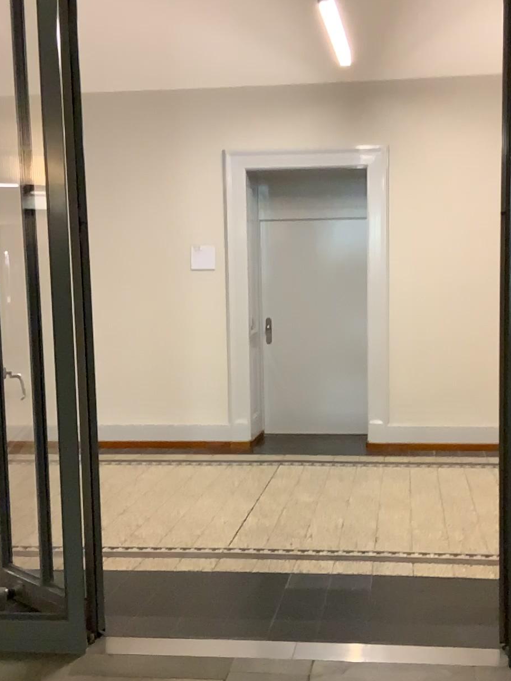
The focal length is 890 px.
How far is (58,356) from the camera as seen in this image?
11.4 feet

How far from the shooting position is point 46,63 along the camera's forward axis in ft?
11.2

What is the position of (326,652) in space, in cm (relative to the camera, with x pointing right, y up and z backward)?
(27, -121, -339)

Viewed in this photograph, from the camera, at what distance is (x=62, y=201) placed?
3493mm

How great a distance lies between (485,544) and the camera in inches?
184

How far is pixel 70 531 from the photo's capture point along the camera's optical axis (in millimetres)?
3497

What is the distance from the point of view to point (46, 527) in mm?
3895

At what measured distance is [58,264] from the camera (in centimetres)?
350

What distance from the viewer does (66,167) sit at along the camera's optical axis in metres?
3.50

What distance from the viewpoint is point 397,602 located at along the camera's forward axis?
3.91m

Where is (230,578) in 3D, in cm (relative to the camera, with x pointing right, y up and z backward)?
(-12, -116, -431)
